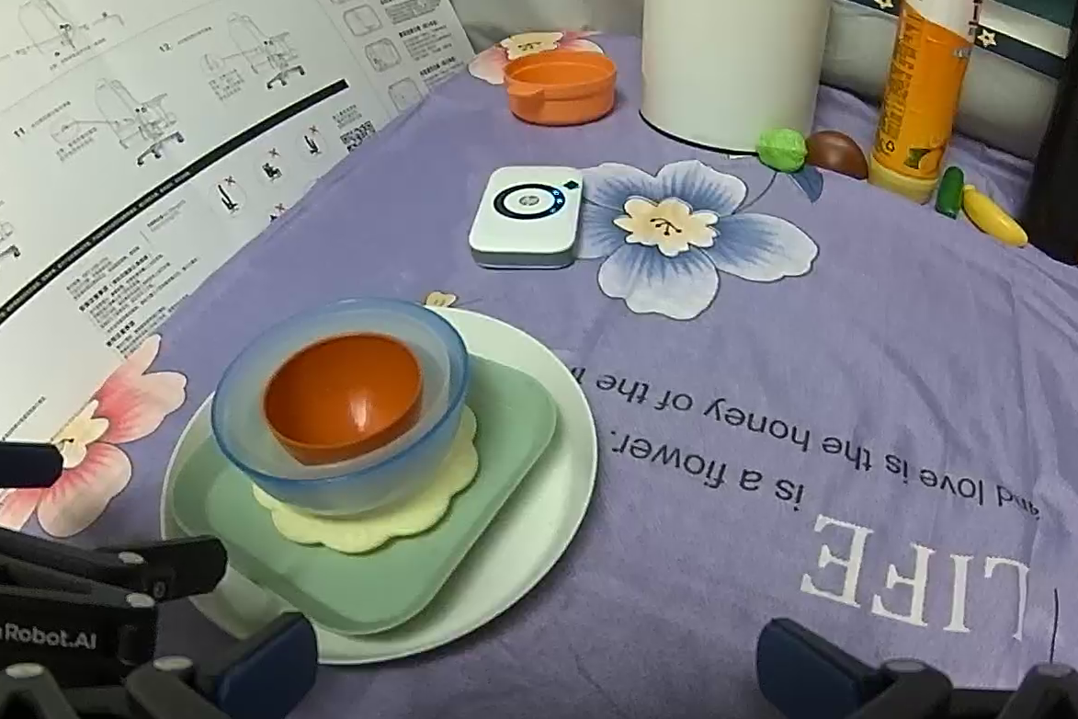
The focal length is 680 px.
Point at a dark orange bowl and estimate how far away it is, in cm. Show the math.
Location: (348, 393)
Edge pixels: (266, 423), (420, 371)
Span in the image = sqrt((420 - 266)**2 + (423 - 371)**2) = 163 px
Actual span ~ 6.6 cm
Depth = focal length * actual span / span in the image = 680 * 6.6 / 163 = 27.5 cm
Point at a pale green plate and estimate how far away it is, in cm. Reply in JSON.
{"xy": [373, 591], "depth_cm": 25.1}
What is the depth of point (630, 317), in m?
0.352
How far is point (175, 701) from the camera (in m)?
0.073
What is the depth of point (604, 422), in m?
0.306
